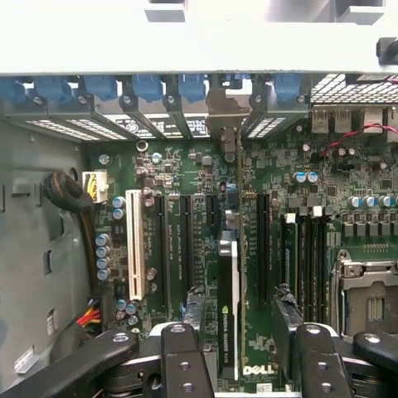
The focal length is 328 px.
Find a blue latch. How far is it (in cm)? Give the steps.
Position in the image: (148, 86)
Opposite edges: (134, 89), (163, 86)
Size in pixels = sqrt((163 - 134)**2 + (89 - 86)**2) = 29 px
True size ~ 1.2 cm
Distance from the camera = focal length * true size / size in pixels = 328 * 1.2 / 29 = 13.6 cm
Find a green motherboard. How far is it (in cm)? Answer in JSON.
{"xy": [358, 187], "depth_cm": 26.8}
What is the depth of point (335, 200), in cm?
26.8
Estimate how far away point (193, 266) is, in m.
0.266
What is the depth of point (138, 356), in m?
0.092
